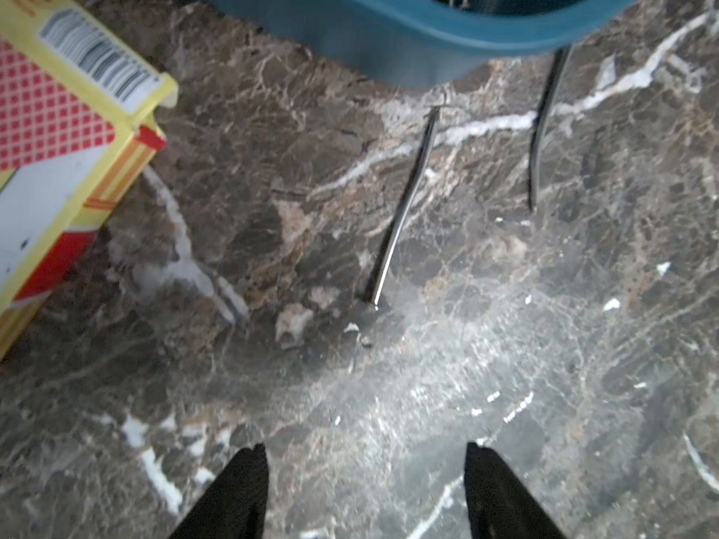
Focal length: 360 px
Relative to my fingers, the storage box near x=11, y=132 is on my left.
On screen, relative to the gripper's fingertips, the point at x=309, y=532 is lower.
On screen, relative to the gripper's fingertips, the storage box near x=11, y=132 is higher.
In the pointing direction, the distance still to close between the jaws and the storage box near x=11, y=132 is 0.041 metres.
